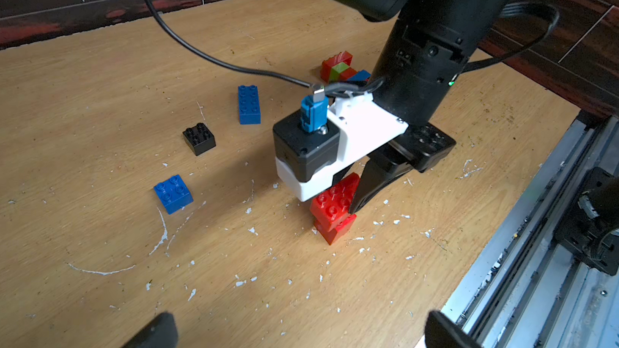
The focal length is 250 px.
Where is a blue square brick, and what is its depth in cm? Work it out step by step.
Pixel: (174, 193)
Opposite edges: (165, 180), (182, 208)
Span in pixels = √((182 − 165)² + (208 − 180)²) = 33 px
True span ≈ 3.7 cm
Distance from the camera = focal length × true span ÷ span in pixels = 250 × 3.7 ÷ 33 = 28.0 cm
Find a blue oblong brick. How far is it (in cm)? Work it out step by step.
Pixel: (249, 104)
Opposite edges: (248, 85), (250, 124)
Span in pixels = √((250 − 248)² + (124 − 85)²) = 39 px
True span ≈ 6.5 cm
Distance from the camera = focal length × true span ÷ span in pixels = 250 × 6.5 ÷ 39 = 41.7 cm
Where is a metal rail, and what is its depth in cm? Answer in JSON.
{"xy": [552, 264], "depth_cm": 33.4}
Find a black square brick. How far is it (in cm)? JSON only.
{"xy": [199, 138], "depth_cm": 34.6}
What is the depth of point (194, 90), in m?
0.426
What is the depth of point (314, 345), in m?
0.253
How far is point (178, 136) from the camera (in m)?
0.371
